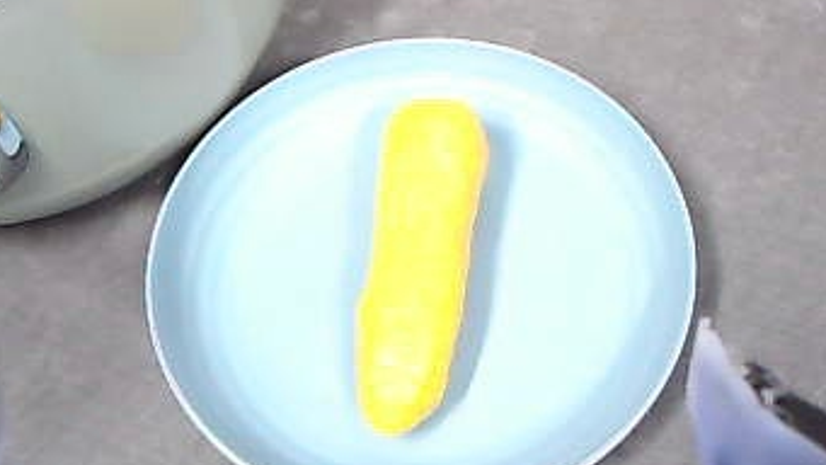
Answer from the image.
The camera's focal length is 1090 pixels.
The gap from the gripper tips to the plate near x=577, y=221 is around twenty-nine centimetres.
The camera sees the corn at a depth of thirty-eight centimetres.
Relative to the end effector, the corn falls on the right.
